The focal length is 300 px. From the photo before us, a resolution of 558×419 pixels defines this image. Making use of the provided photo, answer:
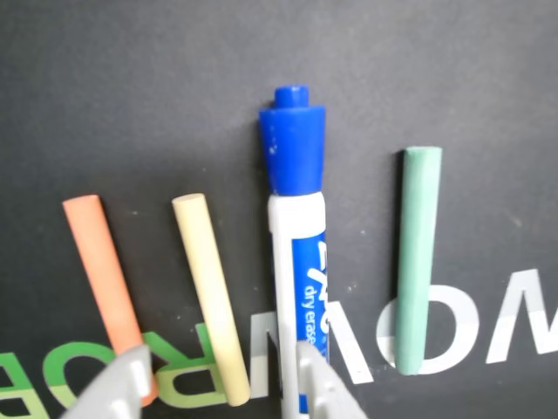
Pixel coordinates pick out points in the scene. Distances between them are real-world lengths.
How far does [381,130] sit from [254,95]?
0.040m

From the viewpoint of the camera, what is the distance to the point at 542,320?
11.3 centimetres

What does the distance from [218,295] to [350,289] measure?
46mm

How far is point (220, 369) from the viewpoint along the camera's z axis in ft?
0.362

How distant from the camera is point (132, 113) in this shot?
9.0 cm

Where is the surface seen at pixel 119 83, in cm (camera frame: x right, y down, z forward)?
(-4.5, -3.8, 8.8)

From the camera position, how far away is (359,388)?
122 mm

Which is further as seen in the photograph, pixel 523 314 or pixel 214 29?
pixel 523 314

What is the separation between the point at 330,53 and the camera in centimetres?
8.5

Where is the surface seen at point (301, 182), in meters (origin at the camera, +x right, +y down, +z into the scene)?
(0.006, -0.009, 0.080)

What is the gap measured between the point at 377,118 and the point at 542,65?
1.95 inches

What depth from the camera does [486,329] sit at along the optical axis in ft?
0.373

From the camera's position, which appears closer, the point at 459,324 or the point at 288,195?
the point at 288,195

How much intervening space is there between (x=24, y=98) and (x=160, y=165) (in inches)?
1.70

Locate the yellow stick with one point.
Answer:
(214,298)

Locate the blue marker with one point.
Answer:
(296,263)

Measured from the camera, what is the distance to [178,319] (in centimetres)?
11.2

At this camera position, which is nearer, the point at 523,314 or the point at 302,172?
the point at 302,172

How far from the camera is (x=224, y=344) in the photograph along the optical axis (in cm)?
10.6
